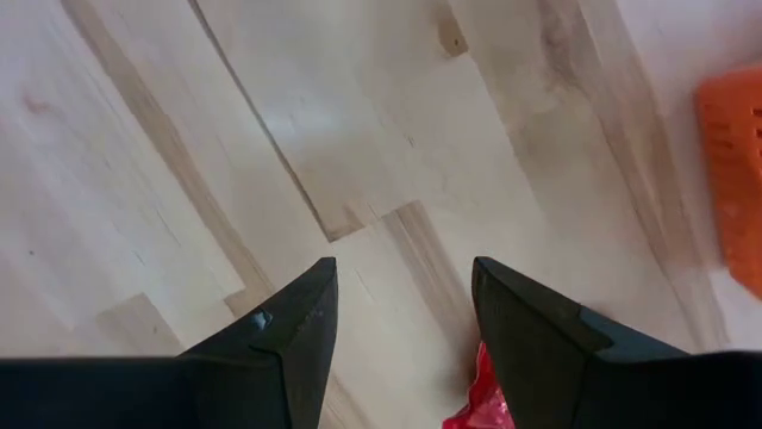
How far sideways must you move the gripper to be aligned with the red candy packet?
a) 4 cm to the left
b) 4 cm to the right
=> b)
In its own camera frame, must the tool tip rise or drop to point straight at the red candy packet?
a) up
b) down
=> b)
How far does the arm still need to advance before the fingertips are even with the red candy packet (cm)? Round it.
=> 4 cm
